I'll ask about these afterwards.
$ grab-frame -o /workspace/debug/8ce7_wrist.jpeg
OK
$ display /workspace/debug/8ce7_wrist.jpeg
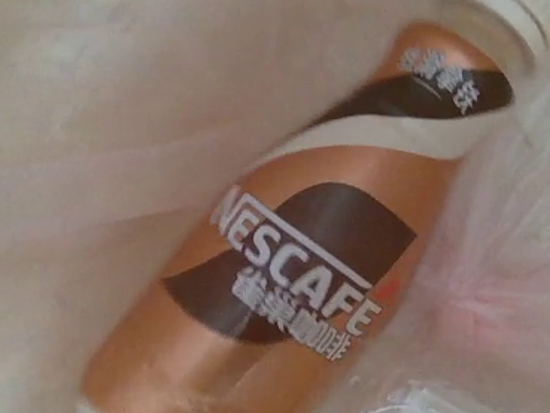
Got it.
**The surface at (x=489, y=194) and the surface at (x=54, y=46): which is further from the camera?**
the surface at (x=54, y=46)

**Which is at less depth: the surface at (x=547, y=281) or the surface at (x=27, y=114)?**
the surface at (x=547, y=281)

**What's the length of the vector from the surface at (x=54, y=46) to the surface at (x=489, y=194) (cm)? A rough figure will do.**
18 cm

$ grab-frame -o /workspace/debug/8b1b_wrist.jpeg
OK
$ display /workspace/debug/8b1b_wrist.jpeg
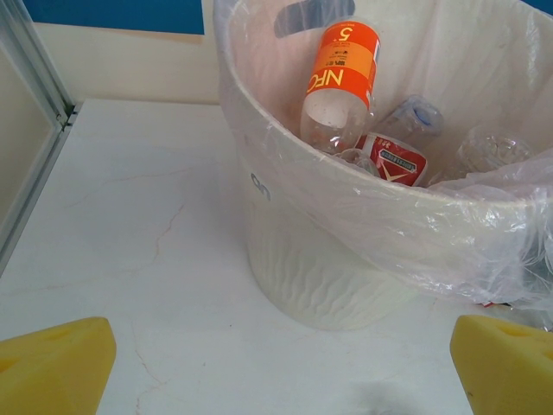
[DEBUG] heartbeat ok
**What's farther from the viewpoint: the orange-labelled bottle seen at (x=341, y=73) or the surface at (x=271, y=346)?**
the surface at (x=271, y=346)

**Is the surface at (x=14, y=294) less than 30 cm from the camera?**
no

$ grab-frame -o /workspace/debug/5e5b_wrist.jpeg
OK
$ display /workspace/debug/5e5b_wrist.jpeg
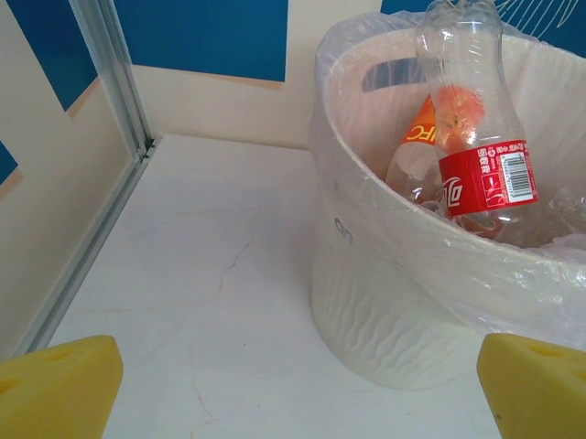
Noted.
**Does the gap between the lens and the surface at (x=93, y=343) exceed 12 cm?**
no

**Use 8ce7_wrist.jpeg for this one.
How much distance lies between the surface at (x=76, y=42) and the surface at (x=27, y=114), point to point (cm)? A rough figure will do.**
4 cm

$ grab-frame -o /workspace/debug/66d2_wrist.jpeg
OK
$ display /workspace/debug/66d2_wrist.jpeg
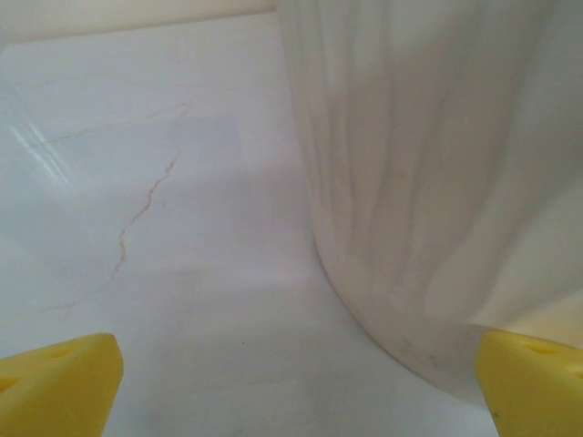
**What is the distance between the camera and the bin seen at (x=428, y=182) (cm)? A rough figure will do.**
9 cm

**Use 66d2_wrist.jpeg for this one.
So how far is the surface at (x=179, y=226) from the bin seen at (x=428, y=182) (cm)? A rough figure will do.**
17 cm

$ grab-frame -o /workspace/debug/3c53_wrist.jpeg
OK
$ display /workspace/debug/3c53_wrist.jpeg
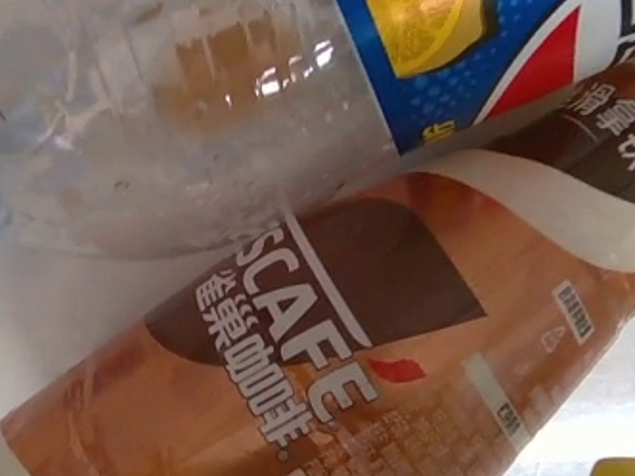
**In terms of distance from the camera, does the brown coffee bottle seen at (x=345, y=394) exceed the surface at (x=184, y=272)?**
no

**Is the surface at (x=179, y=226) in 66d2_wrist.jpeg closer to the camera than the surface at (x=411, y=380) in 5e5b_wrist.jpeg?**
yes

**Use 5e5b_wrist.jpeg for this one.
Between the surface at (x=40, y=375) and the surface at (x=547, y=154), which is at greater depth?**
the surface at (x=547, y=154)

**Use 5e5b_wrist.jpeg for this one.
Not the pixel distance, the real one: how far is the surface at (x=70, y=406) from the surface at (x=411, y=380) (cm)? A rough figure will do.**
37 cm

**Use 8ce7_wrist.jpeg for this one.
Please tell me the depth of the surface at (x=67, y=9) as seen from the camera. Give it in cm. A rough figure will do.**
24 cm

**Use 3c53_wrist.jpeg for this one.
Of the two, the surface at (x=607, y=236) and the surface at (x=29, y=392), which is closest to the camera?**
the surface at (x=607, y=236)

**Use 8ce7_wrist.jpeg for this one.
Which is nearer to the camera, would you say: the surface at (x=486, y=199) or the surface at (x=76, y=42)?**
the surface at (x=486, y=199)

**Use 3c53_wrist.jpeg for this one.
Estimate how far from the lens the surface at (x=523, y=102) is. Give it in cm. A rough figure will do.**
12 cm

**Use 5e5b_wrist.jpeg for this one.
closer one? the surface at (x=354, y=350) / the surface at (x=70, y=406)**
the surface at (x=70, y=406)

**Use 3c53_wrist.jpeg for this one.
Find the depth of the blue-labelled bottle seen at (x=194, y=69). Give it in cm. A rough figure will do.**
10 cm

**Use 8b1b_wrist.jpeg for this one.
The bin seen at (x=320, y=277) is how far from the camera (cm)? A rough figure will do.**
27 cm

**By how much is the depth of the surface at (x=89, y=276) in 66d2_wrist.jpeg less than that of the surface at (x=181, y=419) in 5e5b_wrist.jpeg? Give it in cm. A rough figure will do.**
18 cm

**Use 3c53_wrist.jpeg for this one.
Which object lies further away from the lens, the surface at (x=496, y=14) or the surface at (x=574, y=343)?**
the surface at (x=574, y=343)

